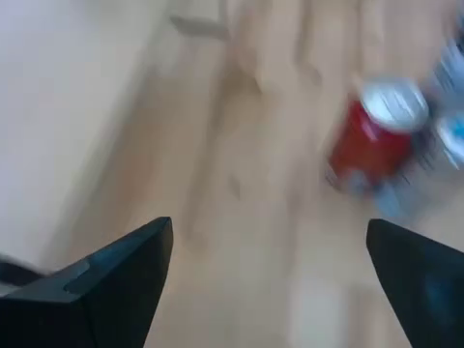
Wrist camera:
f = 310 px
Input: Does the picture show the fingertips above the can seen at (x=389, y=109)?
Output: No
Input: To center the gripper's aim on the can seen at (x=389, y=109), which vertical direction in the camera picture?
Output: Up
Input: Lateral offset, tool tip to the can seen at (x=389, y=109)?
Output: Right by 0.107 m
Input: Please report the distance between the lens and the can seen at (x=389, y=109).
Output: 0.251 m
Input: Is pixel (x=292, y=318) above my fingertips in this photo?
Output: No
